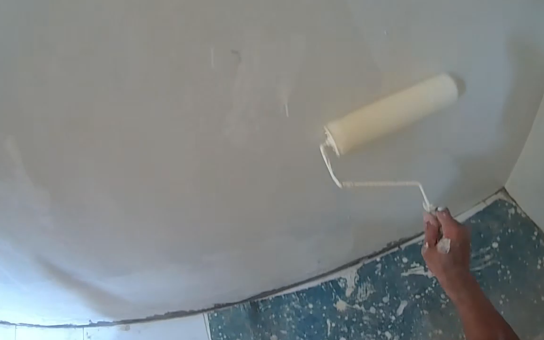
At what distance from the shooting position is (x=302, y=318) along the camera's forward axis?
2.416 feet

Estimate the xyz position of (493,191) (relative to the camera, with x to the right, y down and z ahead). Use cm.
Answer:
(80.6, 10.6, 84.4)

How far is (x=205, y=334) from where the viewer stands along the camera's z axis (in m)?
0.741

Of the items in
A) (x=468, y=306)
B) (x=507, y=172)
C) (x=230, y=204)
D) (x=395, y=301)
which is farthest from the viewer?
(x=507, y=172)

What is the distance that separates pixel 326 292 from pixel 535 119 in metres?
0.835

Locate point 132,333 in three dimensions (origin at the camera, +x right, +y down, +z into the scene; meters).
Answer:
(-0.480, 0.538, 0.769)

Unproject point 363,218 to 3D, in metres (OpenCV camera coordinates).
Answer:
(0.208, 0.115, 0.648)

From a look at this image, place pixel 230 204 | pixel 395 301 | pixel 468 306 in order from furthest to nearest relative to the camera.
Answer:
pixel 395 301
pixel 230 204
pixel 468 306

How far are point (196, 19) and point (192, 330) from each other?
815 mm

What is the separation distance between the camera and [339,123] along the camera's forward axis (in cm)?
42.3

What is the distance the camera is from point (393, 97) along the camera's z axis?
0.408 m

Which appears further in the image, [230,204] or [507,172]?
[507,172]

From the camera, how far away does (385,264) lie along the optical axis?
2.575 ft

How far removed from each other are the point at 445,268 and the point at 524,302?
55.1 centimetres

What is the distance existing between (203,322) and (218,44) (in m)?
0.758

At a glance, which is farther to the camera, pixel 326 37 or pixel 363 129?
pixel 363 129

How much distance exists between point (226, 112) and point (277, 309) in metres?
0.612

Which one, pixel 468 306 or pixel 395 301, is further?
pixel 395 301

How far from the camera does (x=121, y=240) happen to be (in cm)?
49.1

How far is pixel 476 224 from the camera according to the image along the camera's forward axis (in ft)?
2.615

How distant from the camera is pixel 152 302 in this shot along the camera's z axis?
0.712 meters

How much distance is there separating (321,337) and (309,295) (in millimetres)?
132

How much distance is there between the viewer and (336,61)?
0.374m
